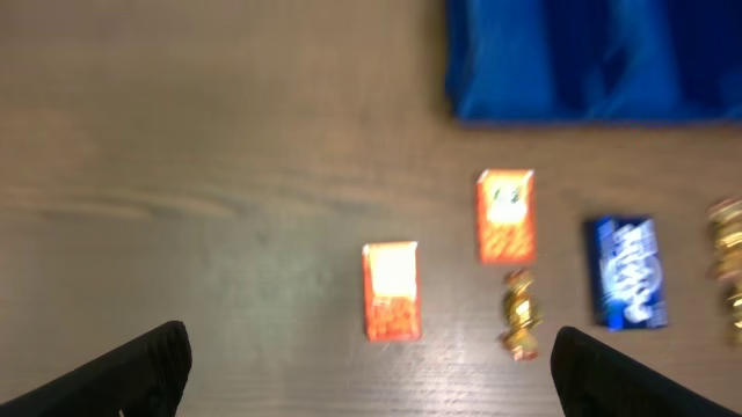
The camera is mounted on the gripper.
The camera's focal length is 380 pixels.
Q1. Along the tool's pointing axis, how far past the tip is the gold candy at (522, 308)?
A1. Ignoring sideways offset, the gold candy at (522, 308) is ahead of the fingertips along the gripper's pointing direction by 14.6 cm.

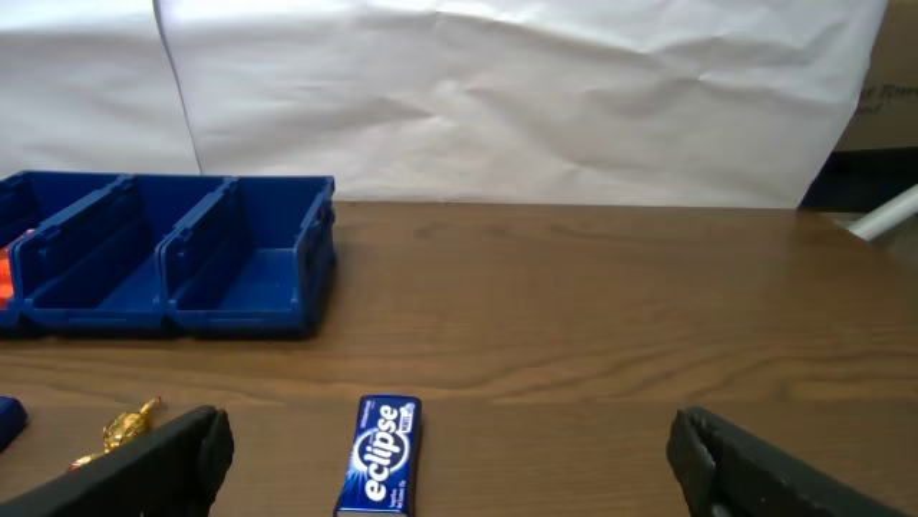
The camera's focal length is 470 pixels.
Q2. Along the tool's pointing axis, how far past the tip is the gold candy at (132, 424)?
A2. Ignoring sideways offset, the gold candy at (132, 424) is ahead of the fingertips along the gripper's pointing direction by 12.8 cm.

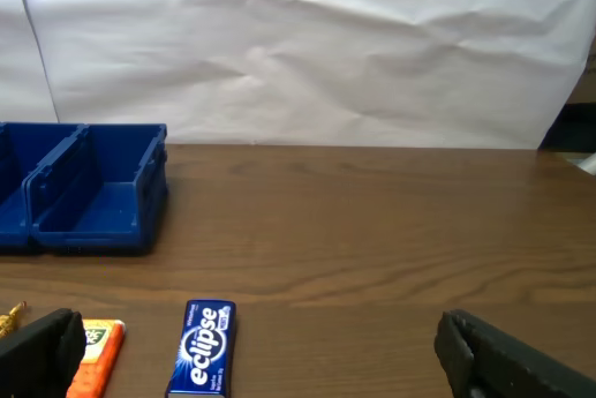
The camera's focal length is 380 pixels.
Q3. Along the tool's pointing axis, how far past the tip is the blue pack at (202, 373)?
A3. Ignoring sideways offset, the blue pack at (202, 373) is ahead of the fingertips along the gripper's pointing direction by 8.6 cm.

